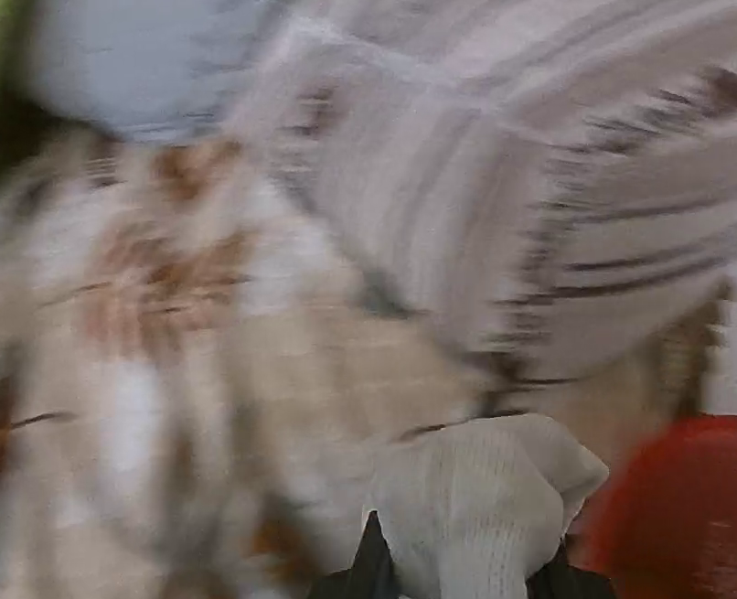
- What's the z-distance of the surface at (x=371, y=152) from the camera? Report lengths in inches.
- about 13.4 in
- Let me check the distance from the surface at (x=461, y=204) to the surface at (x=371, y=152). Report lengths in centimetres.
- about 9.2 cm
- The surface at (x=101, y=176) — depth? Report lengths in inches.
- about 18.4 in
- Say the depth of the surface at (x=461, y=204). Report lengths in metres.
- about 0.271 m
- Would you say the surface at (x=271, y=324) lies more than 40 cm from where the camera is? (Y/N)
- N
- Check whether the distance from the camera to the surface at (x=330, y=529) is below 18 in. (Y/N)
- Y
